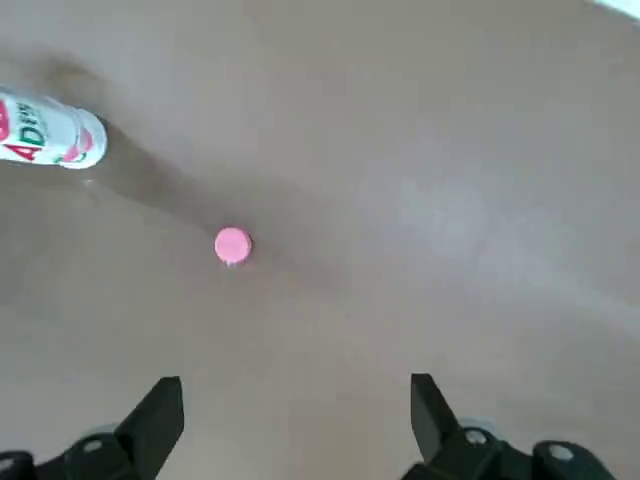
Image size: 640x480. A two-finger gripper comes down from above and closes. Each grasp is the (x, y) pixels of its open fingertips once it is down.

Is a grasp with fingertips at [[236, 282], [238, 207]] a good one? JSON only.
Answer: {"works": true}

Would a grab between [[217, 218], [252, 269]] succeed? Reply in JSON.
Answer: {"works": true}

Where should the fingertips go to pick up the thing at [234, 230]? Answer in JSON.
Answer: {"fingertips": [[222, 219], [245, 270]]}

